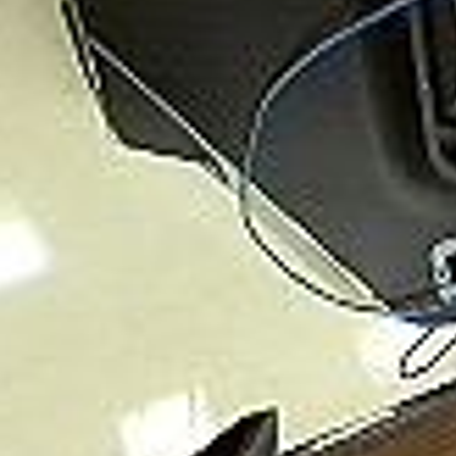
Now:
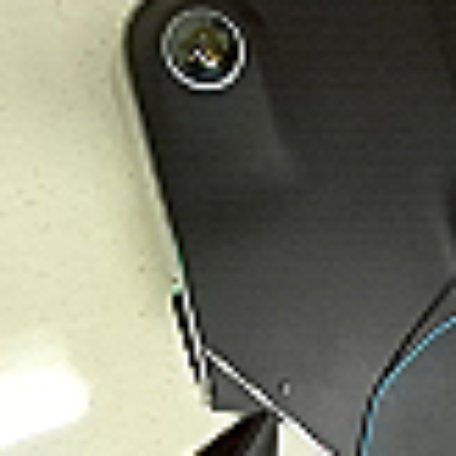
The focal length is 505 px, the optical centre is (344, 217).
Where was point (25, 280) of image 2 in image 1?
out of view
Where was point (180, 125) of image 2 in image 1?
out of view
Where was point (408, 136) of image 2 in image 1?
out of view
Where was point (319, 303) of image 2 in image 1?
[205, 11]
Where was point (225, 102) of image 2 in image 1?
out of view
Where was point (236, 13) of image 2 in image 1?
out of view
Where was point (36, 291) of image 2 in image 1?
out of view
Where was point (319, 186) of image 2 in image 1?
out of view
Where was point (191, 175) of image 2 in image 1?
out of view
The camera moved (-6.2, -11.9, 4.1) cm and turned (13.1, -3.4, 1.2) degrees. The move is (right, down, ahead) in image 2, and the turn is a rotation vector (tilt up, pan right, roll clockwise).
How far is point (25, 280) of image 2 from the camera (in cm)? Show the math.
Match in image 1: out of view, so can't triangulate
Depth ≈ 58.5 cm
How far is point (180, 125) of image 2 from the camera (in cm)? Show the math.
Match in image 1: out of view, so can't triangulate
Depth ≈ 33.6 cm
